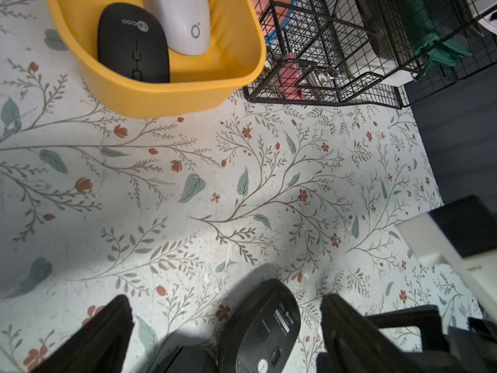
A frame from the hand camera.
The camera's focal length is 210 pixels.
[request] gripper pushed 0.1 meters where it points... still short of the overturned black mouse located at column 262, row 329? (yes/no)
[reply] no
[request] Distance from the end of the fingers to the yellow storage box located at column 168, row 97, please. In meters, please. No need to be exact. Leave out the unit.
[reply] 0.13
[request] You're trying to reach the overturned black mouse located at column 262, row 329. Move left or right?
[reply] right
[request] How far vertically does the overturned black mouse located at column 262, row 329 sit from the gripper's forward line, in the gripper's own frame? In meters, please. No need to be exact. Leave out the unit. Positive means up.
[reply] -0.09
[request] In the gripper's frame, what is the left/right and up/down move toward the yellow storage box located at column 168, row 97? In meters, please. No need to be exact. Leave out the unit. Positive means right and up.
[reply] [-0.04, 0.07]
